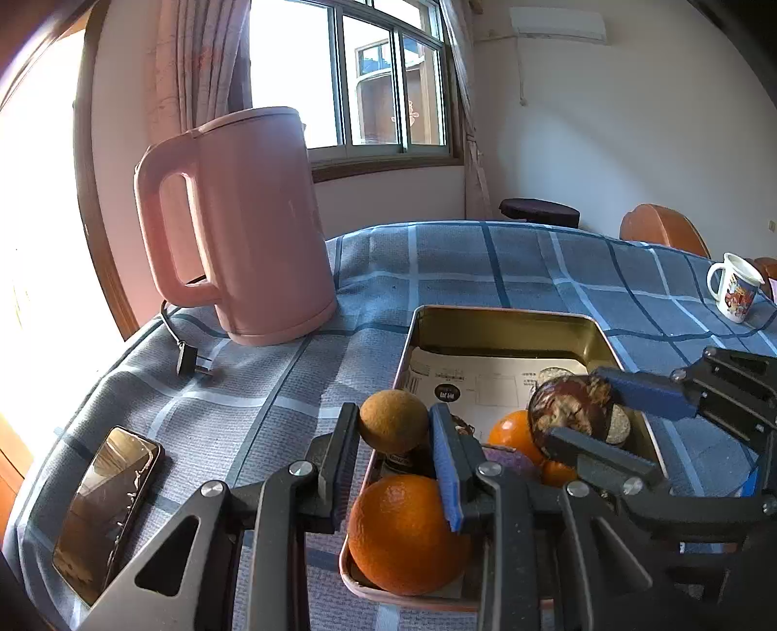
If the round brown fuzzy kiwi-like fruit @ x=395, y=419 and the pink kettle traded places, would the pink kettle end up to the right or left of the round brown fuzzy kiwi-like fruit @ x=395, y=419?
right

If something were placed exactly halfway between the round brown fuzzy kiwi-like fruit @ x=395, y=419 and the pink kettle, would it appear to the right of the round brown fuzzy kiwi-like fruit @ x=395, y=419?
no

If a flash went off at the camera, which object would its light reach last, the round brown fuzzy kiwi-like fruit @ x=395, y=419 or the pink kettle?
the pink kettle

